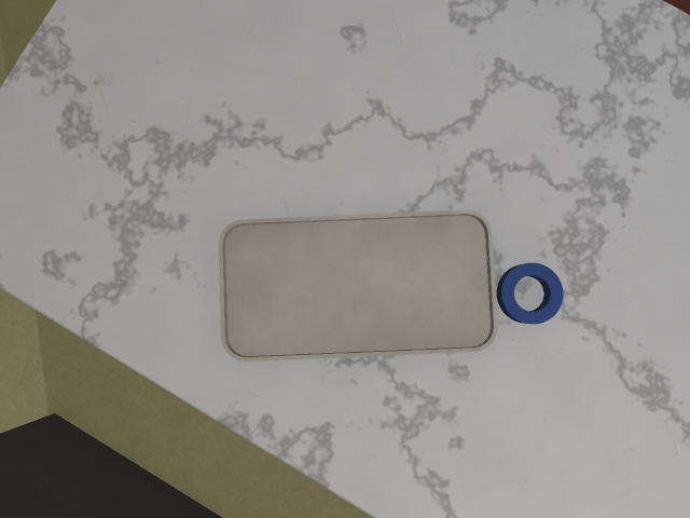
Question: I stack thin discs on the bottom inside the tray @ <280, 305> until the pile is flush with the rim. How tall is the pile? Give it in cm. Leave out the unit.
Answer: 1.2

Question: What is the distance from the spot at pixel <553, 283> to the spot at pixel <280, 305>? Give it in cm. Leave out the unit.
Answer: 24.3

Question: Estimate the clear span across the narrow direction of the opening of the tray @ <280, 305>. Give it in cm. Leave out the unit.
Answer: 11.9

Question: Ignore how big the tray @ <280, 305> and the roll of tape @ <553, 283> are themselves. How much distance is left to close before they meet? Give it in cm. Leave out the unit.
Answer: 0.4

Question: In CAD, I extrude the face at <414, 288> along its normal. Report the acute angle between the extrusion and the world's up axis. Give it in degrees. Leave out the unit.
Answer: 0

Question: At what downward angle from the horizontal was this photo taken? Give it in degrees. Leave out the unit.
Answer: 86

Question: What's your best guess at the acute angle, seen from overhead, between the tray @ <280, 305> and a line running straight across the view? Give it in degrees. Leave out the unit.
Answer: 2

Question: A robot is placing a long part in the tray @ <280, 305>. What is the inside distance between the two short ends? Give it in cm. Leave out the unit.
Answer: 23.7

